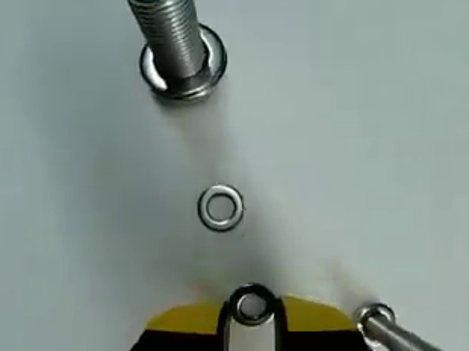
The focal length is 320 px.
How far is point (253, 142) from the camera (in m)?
0.137
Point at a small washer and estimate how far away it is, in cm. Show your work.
Position in the image: (229, 221)
Endpoints: (198, 208), (244, 208)
Apparent size = 244 - 198 = 46 px
Actual size: about 1.9 cm
Depth = focal length * actual size / apparent size = 320 * 1.9 / 46 = 13.2 cm
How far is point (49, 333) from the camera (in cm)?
11.8
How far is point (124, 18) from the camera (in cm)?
15.0
